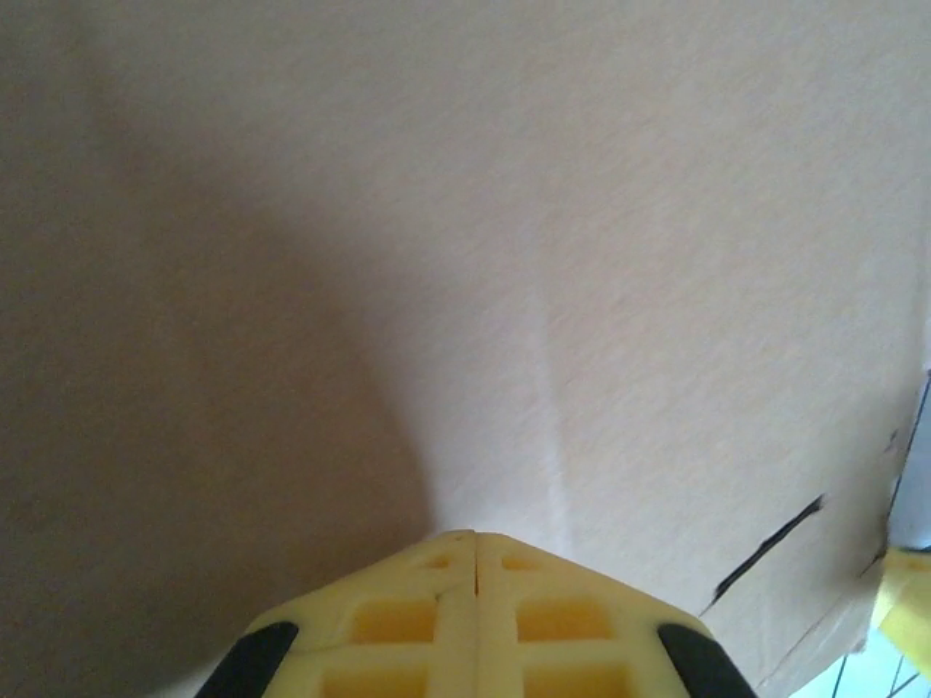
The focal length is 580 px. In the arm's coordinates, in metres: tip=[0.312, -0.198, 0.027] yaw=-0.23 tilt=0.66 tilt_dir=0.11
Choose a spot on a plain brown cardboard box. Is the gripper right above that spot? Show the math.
Plain brown cardboard box: pixel (367, 275)
Spot straight below the gripper: (410, 511)
Gap right in the picture ≈ -0.008 m
Gap up in the picture ≈ 0.045 m
Picture right, in the arm's axes = (cos(yaw), sin(yaw)) = (cos(-0.23), sin(-0.23)) = (0.974, -0.228)
Picture up, in the arm's axes = (-sin(yaw), cos(yaw)) = (0.228, 0.974)
Move = gap right × picture right + gap up × picture up = -0.008 × (0.974, -0.228) + 0.045 × (0.228, 0.974) = (0.002, 0.046) m
New position = tip + move = (0.312, -0.198) + (0.002, 0.046) = (0.314, -0.152) m
Distance to move = √(0.002² + 0.046²) = 0.046 m
Lined up (within 0.02 m)? 0.046 ≥ 0.02, so no
